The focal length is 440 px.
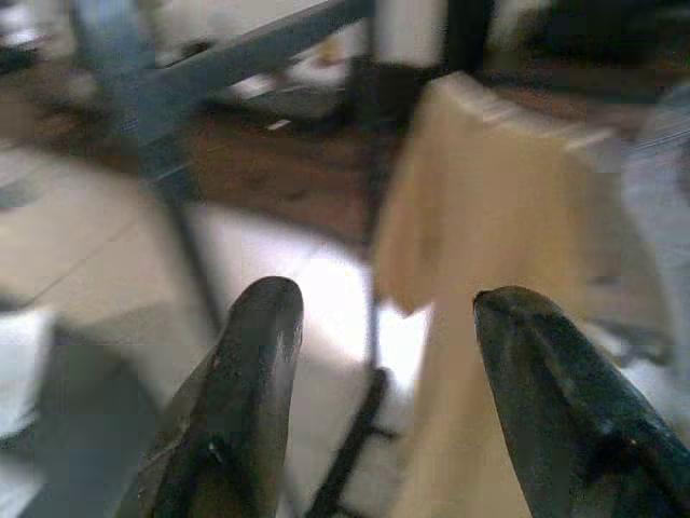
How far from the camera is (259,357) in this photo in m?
0.069

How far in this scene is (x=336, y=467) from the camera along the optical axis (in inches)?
32.10

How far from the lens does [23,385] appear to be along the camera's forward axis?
46.3 cm

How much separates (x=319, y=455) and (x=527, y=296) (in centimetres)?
83.5

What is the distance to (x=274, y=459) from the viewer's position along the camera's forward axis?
2.83 inches

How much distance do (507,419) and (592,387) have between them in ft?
0.085

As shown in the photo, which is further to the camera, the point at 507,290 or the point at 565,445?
the point at 507,290

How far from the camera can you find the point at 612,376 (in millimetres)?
65

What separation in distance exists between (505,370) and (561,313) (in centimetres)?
1.5

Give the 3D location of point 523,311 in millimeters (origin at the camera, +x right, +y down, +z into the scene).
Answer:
(33, 10, 82)

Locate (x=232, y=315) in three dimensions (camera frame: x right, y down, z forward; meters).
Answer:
(-0.021, 0.011, 0.081)

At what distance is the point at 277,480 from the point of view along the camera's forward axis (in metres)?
0.074

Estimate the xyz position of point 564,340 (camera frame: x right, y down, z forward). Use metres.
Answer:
(0.035, 0.014, 0.072)

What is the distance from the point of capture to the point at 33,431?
17.82 inches

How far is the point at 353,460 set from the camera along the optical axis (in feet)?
2.697

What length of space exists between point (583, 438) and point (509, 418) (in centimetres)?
2.5

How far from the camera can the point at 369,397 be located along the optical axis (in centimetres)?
86.6

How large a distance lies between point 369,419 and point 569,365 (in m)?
0.834

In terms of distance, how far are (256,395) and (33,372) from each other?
53.6cm
